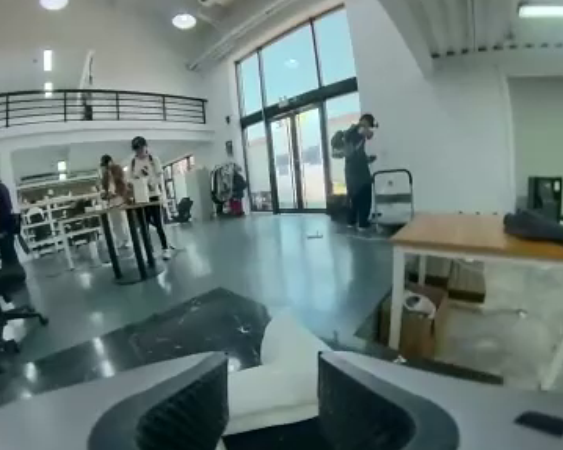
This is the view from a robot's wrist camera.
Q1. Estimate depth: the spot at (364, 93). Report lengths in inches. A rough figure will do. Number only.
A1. 134

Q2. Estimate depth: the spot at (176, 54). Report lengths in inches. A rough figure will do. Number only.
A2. 212

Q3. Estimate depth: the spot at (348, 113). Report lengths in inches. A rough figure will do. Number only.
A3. 161

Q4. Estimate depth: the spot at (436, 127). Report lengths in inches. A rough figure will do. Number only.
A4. 111

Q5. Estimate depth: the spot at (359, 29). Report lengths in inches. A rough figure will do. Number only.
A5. 125

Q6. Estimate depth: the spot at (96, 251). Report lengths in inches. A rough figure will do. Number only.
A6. 132

